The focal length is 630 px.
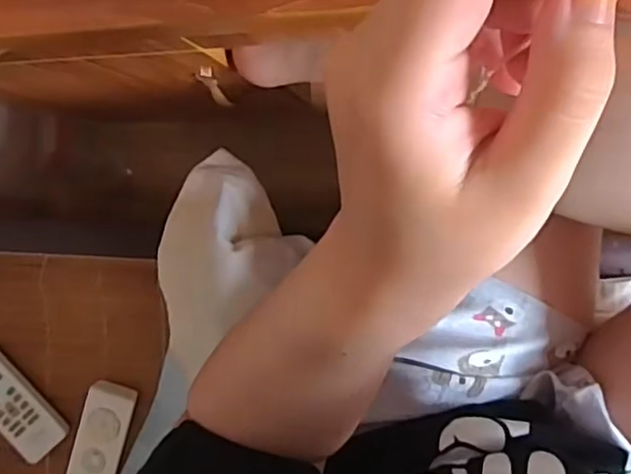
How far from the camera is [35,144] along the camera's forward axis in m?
0.92

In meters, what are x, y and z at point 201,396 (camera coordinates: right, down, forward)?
(-0.064, 0.089, 0.356)

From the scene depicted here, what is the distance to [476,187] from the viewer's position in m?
0.17

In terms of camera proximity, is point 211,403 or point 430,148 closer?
point 430,148

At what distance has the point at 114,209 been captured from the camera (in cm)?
111.3

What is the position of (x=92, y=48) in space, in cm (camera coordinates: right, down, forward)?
(-16.4, -13.9, 46.5)

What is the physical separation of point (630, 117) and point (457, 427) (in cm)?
22.0

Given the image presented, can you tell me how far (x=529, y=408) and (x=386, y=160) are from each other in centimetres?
34.7

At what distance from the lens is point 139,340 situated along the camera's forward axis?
0.66m

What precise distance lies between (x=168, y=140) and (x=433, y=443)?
821 mm

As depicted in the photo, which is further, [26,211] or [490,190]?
[26,211]

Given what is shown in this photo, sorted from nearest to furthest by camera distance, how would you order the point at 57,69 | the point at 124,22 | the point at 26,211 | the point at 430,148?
the point at 430,148, the point at 124,22, the point at 57,69, the point at 26,211

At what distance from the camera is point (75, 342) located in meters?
0.65

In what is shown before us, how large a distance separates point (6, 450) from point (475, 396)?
51.7 centimetres

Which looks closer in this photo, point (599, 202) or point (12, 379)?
point (599, 202)

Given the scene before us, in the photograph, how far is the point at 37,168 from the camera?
94.9 centimetres

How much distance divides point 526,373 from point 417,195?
332 mm

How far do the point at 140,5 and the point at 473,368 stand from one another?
0.32 meters

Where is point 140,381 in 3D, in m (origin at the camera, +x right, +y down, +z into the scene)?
(-0.184, 0.153, 0.670)

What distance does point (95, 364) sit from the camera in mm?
660

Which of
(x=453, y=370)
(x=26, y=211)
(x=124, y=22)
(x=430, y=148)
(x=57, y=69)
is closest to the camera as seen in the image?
(x=430, y=148)

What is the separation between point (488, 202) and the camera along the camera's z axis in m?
0.17

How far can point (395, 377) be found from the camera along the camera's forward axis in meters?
0.44
